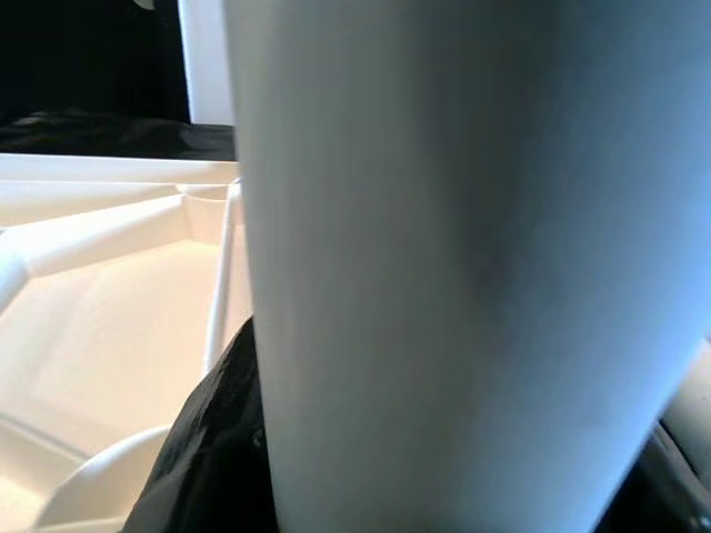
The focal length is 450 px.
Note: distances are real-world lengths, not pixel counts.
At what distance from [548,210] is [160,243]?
0.297 meters

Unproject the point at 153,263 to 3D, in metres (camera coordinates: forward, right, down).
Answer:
(0.278, -0.126, 0.002)

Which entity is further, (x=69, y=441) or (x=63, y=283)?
(x=63, y=283)

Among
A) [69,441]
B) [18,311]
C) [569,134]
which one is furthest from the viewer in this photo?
[18,311]

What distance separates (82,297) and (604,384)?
0.838 feet

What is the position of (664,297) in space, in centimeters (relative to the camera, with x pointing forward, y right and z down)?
(5.1, 3.5, 0.4)

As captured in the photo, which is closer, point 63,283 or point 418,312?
point 418,312

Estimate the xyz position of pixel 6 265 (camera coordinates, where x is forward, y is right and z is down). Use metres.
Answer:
(0.247, -0.194, 0.003)

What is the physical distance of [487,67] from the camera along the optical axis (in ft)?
0.136

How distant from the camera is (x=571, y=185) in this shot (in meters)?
0.045

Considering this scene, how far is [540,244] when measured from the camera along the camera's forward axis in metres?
0.047

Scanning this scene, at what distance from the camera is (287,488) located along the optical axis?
0.061m

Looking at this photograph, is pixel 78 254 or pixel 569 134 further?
pixel 78 254

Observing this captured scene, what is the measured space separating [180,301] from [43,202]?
0.166 metres

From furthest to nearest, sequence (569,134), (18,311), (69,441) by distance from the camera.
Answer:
(18,311) > (69,441) > (569,134)

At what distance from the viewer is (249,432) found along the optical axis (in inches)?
2.41

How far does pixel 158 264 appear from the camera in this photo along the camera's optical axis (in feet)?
0.910

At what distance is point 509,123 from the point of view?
0.043 metres

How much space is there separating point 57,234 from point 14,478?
17.3 centimetres

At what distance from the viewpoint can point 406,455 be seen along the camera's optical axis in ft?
0.191

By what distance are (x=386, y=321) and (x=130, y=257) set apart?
0.274 m

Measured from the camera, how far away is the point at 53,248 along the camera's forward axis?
26.5 cm
